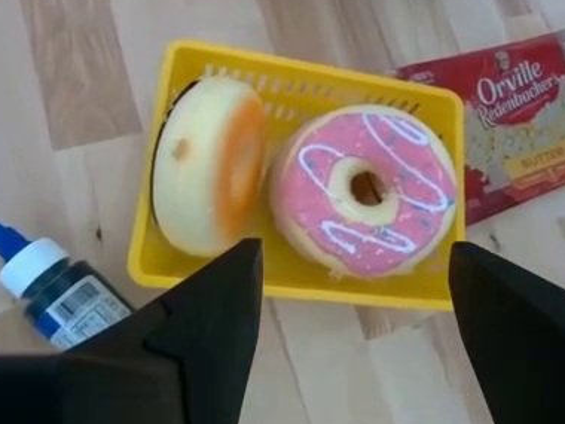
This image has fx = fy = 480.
If you stood in front of the camera facing into its lens, which hand would be on the side of the blue-capped bottle located at (x=60, y=290): right or left?
Answer:
Right.
A bar sliding in from the left side of the image would reach which one last, the pink-iced donut or the blue-capped bottle located at (x=60, y=290)?
Answer:
The pink-iced donut.
